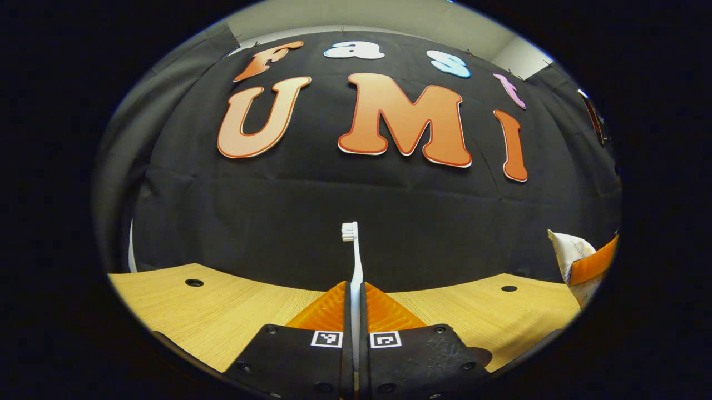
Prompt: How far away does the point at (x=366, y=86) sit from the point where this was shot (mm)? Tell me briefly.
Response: Estimated at 437 mm.

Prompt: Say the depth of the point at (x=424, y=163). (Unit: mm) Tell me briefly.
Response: 458 mm.

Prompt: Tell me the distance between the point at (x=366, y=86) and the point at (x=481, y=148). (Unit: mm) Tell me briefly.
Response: Roughly 434 mm.

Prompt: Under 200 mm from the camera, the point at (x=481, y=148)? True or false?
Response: False.

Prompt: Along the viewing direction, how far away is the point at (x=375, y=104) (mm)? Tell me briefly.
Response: It's 439 mm away.

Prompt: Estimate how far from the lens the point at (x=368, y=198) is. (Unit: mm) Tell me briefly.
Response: Depth: 451 mm.

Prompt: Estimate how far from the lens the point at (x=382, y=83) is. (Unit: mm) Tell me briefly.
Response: 438 mm.

